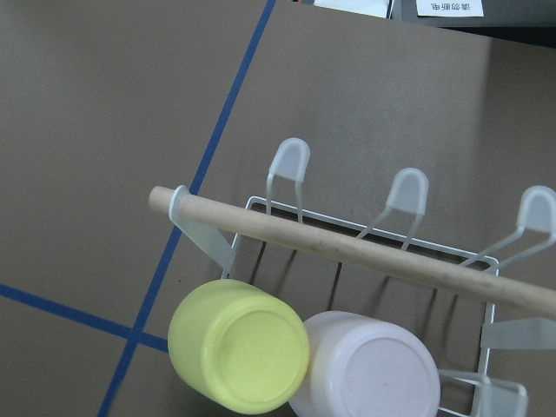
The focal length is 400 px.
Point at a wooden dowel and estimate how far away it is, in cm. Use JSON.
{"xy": [479, 286], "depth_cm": 18.2}
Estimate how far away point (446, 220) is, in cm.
37.3
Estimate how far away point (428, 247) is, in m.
0.363
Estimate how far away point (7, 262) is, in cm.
38.9
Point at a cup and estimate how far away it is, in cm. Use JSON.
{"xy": [238, 342], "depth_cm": 19.5}
